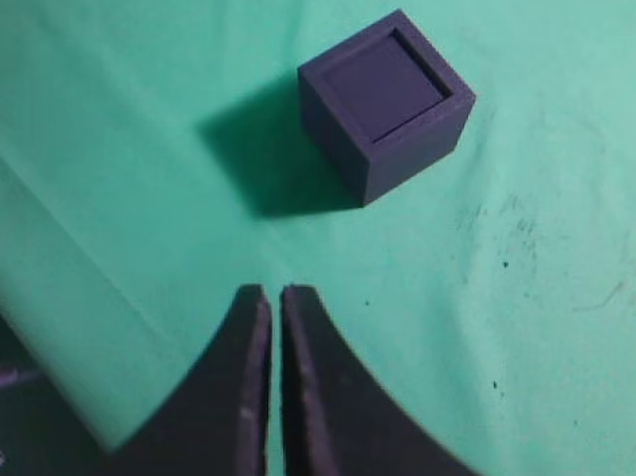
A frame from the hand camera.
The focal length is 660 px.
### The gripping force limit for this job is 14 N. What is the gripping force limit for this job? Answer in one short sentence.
The gripping force limit is 14 N.

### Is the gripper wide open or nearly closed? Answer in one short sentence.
The gripper is nearly closed.

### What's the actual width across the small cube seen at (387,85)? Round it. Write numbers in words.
Eleven centimetres.

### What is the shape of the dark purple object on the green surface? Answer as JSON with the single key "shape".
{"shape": "cube"}

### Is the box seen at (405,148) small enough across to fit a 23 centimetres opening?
Yep.

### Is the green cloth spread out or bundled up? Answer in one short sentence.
The green cloth is spread out.

